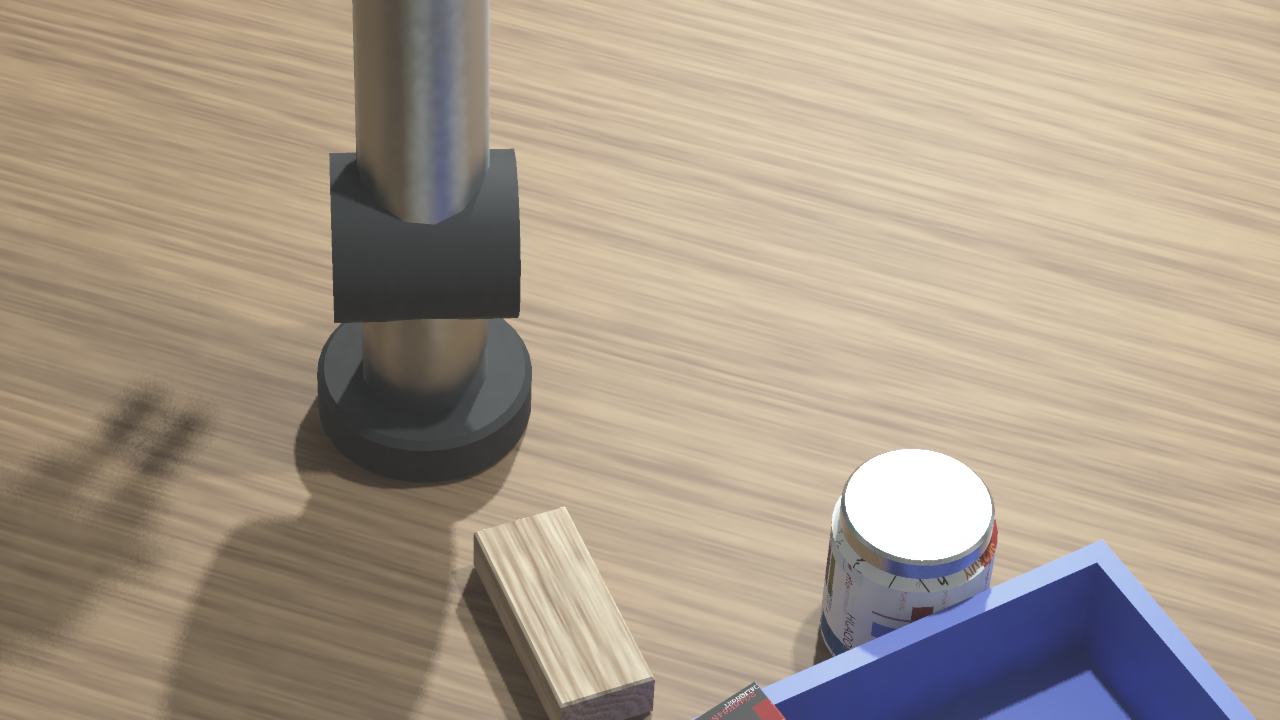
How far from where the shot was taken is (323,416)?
2055 mm

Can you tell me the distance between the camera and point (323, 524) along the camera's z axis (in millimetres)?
2019

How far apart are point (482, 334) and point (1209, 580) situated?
0.43 m

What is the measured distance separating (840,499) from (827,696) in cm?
11.6

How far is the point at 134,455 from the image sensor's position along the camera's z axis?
6.721 feet

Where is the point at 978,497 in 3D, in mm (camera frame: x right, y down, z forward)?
(181, 73, 1908)

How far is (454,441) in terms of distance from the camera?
79.56 inches

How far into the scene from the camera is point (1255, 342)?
2146mm

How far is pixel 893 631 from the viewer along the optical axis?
6.186 feet

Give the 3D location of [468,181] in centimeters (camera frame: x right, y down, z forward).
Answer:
(-9.3, -9.7, 193.2)

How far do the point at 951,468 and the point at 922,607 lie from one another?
7.9cm

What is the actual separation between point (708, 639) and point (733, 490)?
0.11 m

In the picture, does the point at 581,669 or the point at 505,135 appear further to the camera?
the point at 505,135

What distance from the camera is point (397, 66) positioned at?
188.0 centimetres

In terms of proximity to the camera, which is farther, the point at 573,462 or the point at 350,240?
the point at 573,462

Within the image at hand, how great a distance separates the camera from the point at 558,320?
7.006 feet

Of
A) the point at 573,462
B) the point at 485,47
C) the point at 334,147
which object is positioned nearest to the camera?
the point at 485,47
